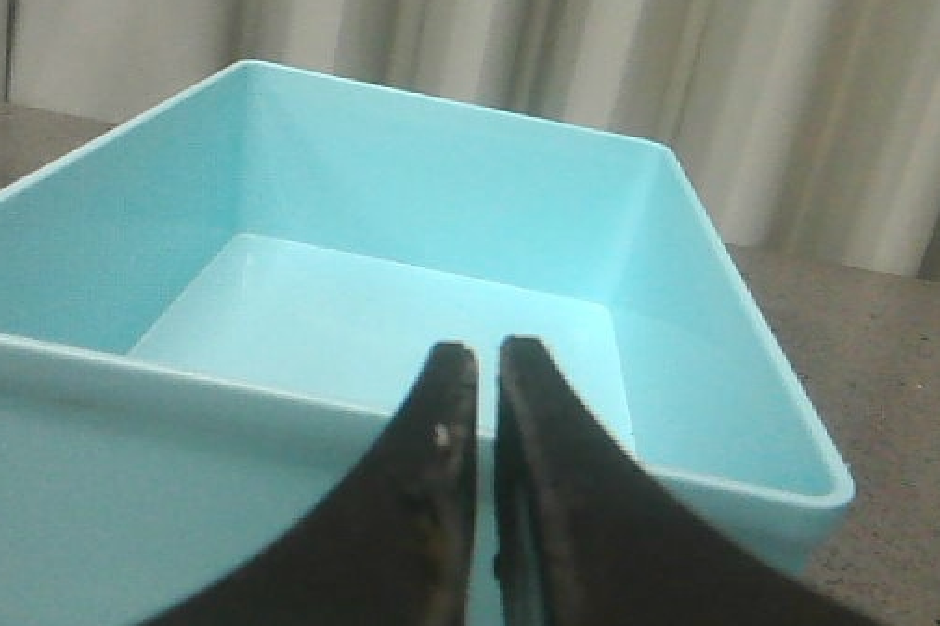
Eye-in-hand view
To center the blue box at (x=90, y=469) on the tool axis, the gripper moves 9.2 cm left and 6.7 cm down.
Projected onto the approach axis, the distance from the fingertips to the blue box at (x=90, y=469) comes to 8.6 cm.
